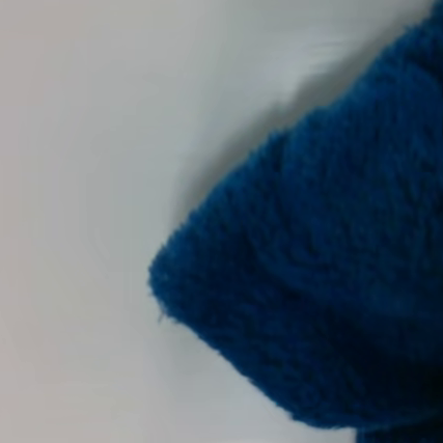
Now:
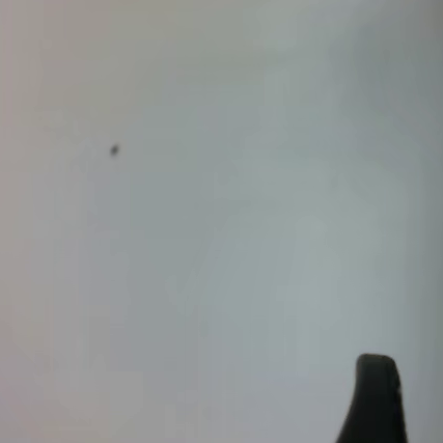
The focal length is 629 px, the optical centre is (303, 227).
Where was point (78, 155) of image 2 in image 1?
out of view
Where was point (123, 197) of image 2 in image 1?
out of view
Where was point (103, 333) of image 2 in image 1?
out of view
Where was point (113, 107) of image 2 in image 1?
out of view
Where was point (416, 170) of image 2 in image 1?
out of view
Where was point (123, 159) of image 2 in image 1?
out of view
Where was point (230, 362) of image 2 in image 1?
out of view
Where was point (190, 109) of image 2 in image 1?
out of view
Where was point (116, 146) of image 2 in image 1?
out of view
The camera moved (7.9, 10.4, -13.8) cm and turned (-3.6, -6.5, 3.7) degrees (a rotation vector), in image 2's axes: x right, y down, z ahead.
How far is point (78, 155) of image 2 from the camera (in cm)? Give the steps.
In image 1: out of view, so can't triangulate
Estimated depth ≈ 30.0 cm
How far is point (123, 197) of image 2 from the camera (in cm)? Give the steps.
In image 1: out of view, so can't triangulate
Estimated depth ≈ 30.9 cm
